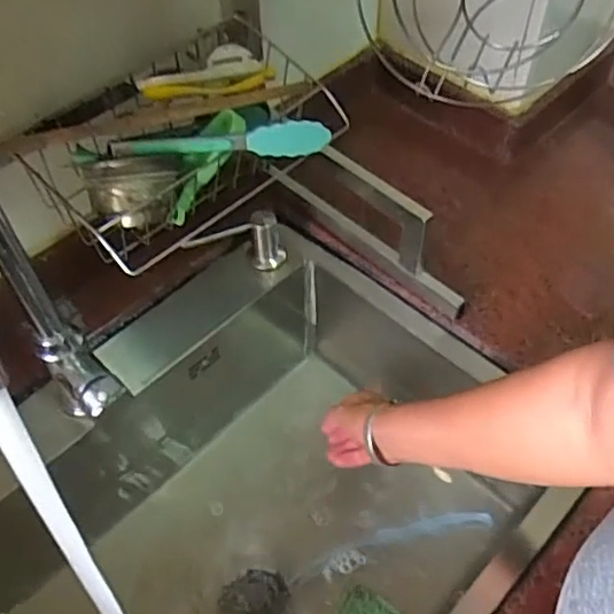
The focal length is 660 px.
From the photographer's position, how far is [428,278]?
67.9 cm

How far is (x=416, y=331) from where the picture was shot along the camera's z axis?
701mm

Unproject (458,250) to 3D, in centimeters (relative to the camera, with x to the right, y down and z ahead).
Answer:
(17.1, -6.2, 74.3)

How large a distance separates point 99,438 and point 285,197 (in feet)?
1.108

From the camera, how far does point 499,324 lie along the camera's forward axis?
68.3 centimetres

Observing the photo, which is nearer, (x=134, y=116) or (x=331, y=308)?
(x=134, y=116)

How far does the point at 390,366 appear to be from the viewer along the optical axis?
0.791 m

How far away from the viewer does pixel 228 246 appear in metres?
0.738

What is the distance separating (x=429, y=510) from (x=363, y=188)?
0.344 meters

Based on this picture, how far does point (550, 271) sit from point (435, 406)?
309 mm

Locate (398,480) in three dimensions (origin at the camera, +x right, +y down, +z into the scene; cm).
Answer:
(10.1, 18.9, 70.4)

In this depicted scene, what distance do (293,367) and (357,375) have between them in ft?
0.296

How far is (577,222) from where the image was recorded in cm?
84.2

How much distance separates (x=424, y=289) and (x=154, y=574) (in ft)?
1.324

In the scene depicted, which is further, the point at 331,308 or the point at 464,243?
the point at 331,308

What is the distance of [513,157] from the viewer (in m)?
0.818

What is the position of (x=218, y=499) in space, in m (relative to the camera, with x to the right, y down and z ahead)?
(-0.093, 0.204, 0.689)

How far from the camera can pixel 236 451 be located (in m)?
0.730

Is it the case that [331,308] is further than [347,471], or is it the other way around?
[331,308]

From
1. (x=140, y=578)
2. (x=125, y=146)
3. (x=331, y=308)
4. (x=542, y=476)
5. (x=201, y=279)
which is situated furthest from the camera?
(x=331, y=308)

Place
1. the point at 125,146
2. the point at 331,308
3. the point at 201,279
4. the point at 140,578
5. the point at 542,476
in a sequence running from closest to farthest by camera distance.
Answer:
the point at 542,476
the point at 125,146
the point at 140,578
the point at 201,279
the point at 331,308

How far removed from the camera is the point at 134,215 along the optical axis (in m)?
0.555

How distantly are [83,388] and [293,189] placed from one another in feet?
1.115
